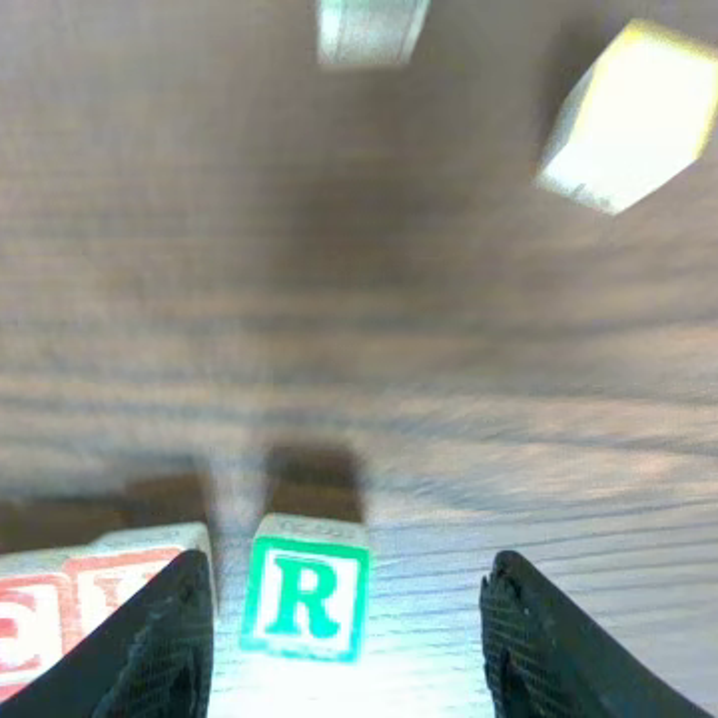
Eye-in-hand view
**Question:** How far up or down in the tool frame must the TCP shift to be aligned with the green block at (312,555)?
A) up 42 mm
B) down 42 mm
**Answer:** B

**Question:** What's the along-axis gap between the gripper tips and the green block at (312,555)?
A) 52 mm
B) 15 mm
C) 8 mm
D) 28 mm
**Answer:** A

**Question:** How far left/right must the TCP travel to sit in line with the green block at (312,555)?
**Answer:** left 7 mm

